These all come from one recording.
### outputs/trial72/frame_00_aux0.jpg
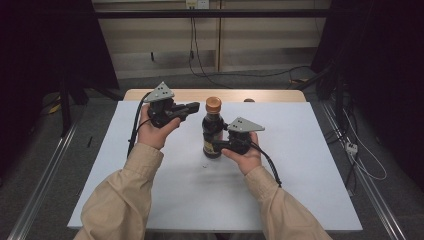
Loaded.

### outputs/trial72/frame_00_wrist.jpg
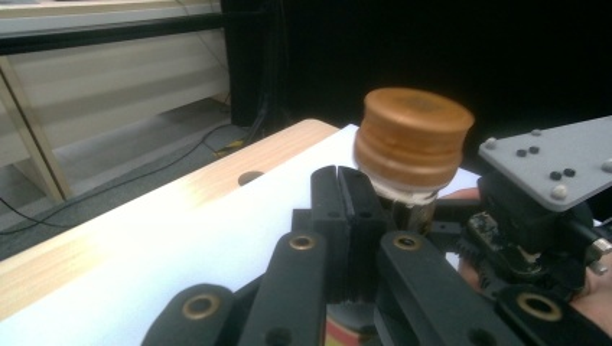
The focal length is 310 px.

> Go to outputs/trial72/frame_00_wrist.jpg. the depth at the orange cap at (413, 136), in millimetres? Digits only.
105
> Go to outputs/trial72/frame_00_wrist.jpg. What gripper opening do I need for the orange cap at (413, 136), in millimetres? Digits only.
39
